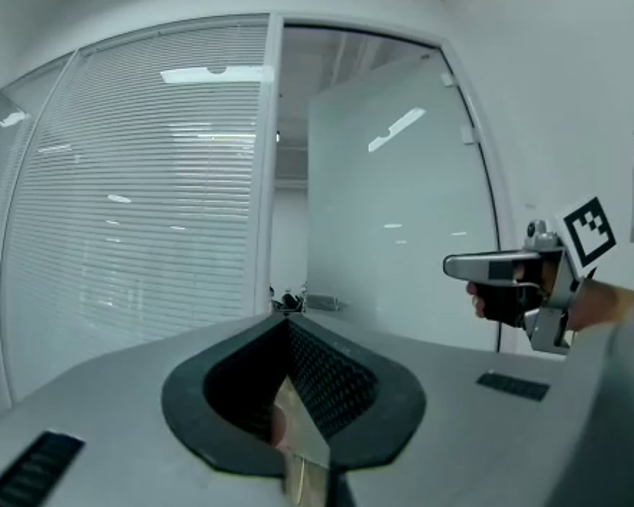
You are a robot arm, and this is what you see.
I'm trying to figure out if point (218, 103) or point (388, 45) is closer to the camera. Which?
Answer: point (218, 103)
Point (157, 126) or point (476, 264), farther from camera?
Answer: point (157, 126)
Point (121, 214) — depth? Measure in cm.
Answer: 49.5 cm
